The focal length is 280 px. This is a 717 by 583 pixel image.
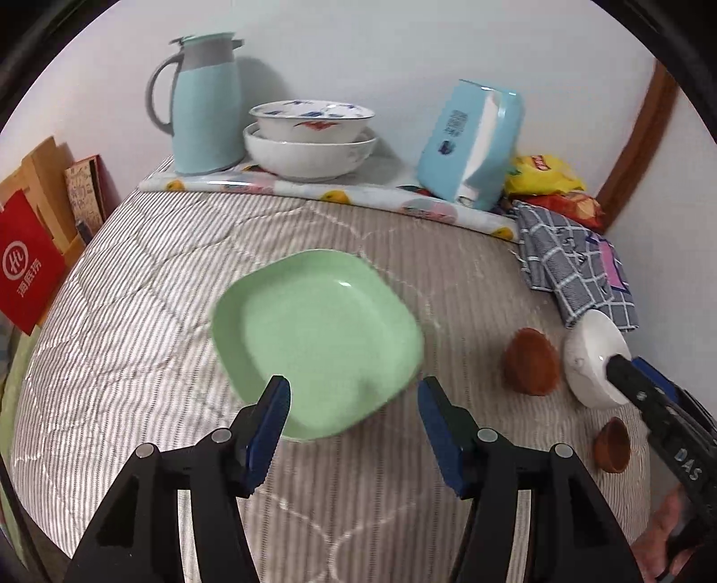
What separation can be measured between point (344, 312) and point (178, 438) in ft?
0.582

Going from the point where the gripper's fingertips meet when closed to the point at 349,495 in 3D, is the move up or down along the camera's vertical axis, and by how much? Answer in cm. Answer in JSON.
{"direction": "down", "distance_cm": 9.8}

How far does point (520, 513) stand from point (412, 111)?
585 millimetres

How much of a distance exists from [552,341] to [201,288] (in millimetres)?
405

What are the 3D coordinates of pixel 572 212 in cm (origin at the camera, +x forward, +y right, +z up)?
(33.6, 37.2, 17.0)

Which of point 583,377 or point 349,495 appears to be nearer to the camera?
point 349,495

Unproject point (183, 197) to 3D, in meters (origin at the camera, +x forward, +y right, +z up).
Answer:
(0.322, -0.252, 0.168)

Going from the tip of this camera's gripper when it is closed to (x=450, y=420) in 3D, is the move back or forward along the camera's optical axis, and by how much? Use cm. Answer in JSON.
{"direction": "back", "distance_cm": 4.8}

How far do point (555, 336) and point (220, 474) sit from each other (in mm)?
367

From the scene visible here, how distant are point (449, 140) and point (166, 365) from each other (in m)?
0.434

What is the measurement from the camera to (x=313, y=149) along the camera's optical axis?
283mm

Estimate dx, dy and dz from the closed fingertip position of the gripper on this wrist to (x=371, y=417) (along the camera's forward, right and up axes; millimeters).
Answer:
(74, 13, -47)

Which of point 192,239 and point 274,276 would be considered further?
point 192,239

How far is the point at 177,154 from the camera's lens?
0.322 m

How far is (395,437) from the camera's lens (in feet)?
0.648

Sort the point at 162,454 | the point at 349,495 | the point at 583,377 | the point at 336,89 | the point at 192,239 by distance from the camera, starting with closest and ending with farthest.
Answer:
the point at 162,454, the point at 349,495, the point at 583,377, the point at 192,239, the point at 336,89

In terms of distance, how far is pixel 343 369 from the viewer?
0.215m

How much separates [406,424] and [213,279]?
0.748 ft

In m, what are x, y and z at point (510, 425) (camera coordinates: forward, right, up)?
(0.213, 0.146, -0.106)

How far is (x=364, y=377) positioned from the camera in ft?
0.700

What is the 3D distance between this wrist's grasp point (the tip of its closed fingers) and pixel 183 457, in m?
0.085

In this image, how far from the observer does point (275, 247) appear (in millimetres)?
289

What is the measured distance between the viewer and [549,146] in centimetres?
38.6

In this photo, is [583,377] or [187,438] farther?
[583,377]

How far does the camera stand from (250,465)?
6.5 cm

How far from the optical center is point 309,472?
6.84 inches

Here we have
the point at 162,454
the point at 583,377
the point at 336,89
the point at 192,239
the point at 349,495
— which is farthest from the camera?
the point at 336,89
